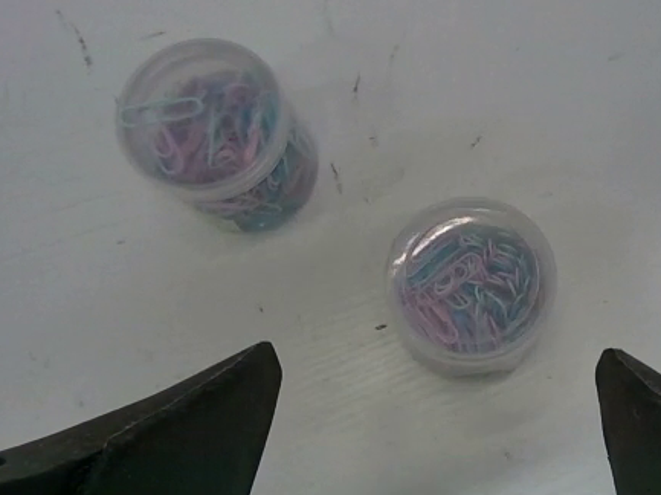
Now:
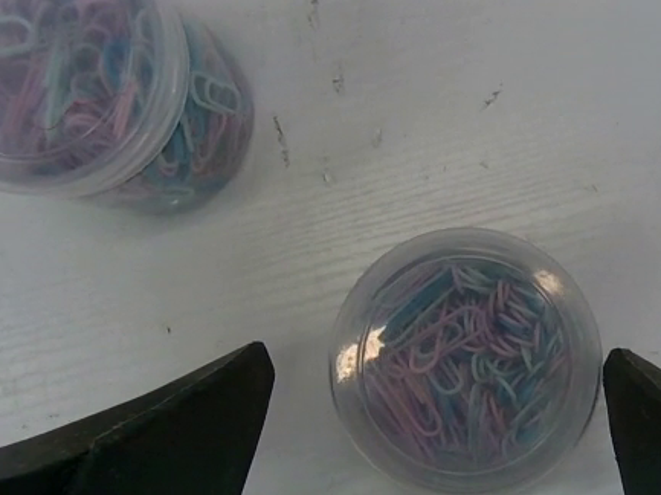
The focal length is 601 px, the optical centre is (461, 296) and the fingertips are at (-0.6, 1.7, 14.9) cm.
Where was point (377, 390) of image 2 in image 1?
[413, 312]
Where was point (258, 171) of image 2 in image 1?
[321, 199]
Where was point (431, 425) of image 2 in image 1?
[450, 333]
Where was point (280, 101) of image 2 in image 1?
[335, 153]
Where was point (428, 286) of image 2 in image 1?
[443, 248]
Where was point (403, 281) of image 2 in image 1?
[425, 241]
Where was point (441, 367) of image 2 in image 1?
[455, 296]
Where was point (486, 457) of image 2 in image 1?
[486, 349]
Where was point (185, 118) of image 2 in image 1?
[285, 154]
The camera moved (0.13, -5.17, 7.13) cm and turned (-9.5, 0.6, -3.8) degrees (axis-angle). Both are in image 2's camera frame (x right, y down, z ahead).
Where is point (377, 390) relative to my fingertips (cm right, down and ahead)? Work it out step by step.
Same point in image 1: (413, 312)
Lens distortion: small
With the camera's turn undone = (413, 312) rotated by (9.5, -0.6, 3.8) degrees = (409, 208)
Parallax in y = 208 - 390 = -182 px
Pixels from centre = 208 - 296 = -88 px
Depth = (focal length * move down - pixels from centre * move ahead) / parallax = (601 * (-5.17) - (-88) * 7.13) / (-182) = (-3107.17 - (-627.44)) / (-182) = -2479.73 / (-182) = 13.6 cm
Right of the camera = (x - centre x) * depth / focal length = (377 - 461) * 13.6 / 601 = -1.9 cm
Down from the camera = (y - centre y) * depth / focal length = (390 - 296) * 13.6 / 601 = 2.1 cm
From the fingertips = (right, down, depth) - fingertips = (-1.9, 2.1, 13.6) - (-0.6, 1.7, 14.9) = (-1.3, 0.4, -1.3) cm
Between the fingers? yes
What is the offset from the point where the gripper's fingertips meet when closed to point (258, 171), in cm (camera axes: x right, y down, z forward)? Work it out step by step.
Same point in image 1: (321, 199)
Lens distortion: small
With the camera's turn undone = (321, 199) rotated by (9.5, -0.6, 3.8) degrees = (319, 83)
Parallax in y = 83 - 171 = -88 px
Pixels from centre = 83 - 296 = -213 px
Depth = (focal length * move down - pixels from centre * move ahead) / parallax = (601 * (-5.17) - (-213) * 7.13) / (-88) = (-3107.17 - (-1518.69)) / (-88) = -1588.48 / (-88) = 18.1 cm
Right of the camera = (x - centre x) * depth / focal length = (258 - 461) * 18.1 / 601 = -6.1 cm
Down from the camera = (y - centre y) * depth / focal length = (171 - 296) * 18.1 / 601 = -3.8 cm
From the fingertips = (right, down, depth) - fingertips = (-6.1, -3.8, 18.1) - (-0.6, 1.7, 14.9) = (-5.5, -5.5, 3.2) cm
Between the fingers? no
